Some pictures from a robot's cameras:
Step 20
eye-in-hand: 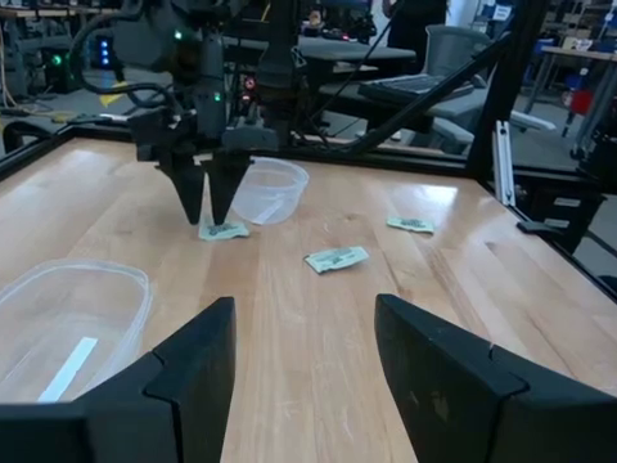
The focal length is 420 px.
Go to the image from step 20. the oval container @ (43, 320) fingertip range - 292 mm
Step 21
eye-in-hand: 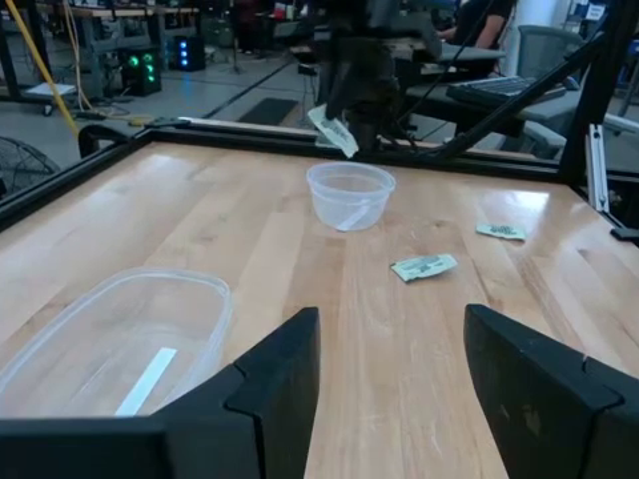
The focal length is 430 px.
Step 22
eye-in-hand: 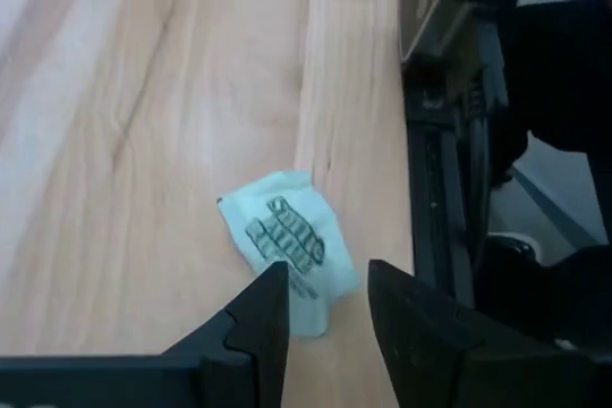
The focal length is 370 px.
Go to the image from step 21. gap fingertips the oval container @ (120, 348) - 278 mm
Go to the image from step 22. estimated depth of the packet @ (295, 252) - 116 mm
